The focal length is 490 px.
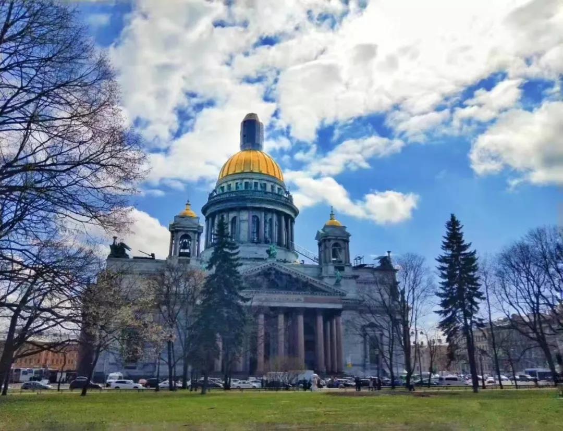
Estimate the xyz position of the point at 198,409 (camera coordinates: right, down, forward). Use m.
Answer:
(-3.03, 7.13, 17.89)

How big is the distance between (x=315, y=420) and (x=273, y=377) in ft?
111

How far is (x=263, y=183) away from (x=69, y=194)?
225 ft

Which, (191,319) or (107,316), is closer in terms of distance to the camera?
(107,316)

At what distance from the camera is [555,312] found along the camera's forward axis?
35.9m

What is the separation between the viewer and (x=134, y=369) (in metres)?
59.1

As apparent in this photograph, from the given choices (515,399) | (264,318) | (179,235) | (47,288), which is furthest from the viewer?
(179,235)

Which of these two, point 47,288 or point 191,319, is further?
point 191,319

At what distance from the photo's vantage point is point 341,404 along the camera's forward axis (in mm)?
20469

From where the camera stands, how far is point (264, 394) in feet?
101

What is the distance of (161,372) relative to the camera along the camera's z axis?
59.4m

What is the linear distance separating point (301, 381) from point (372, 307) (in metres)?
22.9

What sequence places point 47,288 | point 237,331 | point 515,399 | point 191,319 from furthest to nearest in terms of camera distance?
point 191,319
point 237,331
point 515,399
point 47,288

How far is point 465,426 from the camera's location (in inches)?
467

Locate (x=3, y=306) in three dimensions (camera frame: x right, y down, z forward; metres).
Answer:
(-6.18, 2.02, 10.84)

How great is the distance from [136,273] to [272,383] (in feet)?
71.6

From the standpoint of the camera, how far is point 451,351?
4094 centimetres

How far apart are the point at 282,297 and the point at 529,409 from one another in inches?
1687

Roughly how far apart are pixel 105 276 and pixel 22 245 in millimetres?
2418

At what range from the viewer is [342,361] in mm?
62656

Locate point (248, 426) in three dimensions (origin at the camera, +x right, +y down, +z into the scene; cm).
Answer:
(-80, 519, 1201)

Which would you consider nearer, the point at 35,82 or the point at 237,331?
the point at 35,82

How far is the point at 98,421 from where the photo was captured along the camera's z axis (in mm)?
13875
